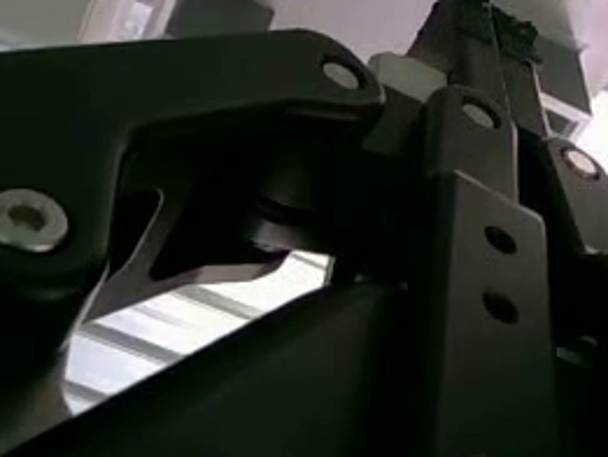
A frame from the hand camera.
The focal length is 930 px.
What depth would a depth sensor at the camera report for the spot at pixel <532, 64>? 0.147 m
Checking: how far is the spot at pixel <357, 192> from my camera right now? 0.110 m
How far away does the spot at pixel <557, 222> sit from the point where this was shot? 0.111 m
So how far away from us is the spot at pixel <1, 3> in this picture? 0.147 m
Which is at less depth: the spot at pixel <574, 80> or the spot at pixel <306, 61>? the spot at pixel <306, 61>
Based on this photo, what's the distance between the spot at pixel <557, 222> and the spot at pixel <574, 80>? 0.173 m
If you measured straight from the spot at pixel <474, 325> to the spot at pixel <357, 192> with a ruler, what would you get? 0.034 m
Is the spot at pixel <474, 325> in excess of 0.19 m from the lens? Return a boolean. false
